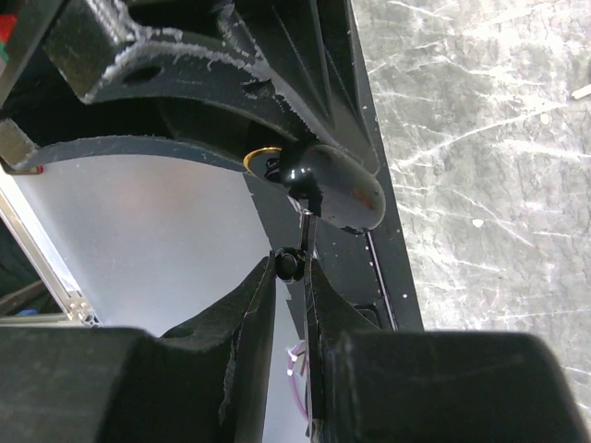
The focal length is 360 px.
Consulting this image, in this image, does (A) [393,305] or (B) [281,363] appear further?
(B) [281,363]

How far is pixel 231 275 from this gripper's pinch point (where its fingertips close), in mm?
347

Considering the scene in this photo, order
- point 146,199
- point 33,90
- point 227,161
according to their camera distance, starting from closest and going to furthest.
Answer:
point 33,90, point 227,161, point 146,199

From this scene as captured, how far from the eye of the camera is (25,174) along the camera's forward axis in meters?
0.52

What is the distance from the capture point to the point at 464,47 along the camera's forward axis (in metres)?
0.29

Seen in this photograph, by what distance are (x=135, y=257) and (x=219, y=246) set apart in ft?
0.50

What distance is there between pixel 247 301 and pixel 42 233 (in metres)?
0.62

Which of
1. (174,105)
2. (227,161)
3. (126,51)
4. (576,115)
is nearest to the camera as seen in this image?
(126,51)

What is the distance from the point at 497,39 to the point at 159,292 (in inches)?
20.28

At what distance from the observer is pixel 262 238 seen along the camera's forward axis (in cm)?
43.8

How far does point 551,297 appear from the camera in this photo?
362mm

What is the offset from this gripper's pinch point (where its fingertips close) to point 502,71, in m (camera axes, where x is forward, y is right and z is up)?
(0.144, 0.169, 0.139)

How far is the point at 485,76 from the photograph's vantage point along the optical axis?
298 millimetres

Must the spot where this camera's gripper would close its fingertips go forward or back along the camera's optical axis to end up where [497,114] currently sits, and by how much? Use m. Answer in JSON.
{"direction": "forward", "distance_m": 0.158}

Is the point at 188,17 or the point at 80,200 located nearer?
the point at 188,17

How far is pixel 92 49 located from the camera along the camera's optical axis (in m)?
0.06

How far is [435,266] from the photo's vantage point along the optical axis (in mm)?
387

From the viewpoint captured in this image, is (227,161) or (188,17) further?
(227,161)

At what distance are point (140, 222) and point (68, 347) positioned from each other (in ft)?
1.64

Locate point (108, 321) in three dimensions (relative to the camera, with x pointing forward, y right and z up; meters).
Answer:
(0.620, -0.333, -0.176)

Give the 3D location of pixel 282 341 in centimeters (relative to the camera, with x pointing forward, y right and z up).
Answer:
(50.4, -2.8, -16.9)

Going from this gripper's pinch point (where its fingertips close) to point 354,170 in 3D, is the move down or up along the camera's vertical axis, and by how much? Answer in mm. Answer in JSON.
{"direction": "up", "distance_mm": 35}

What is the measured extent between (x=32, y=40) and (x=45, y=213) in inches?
23.34

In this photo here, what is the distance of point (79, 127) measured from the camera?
0.10m

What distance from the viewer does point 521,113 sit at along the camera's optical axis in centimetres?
30.1

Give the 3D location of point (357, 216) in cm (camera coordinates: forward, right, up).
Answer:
(12.8, 1.9, 0.1)
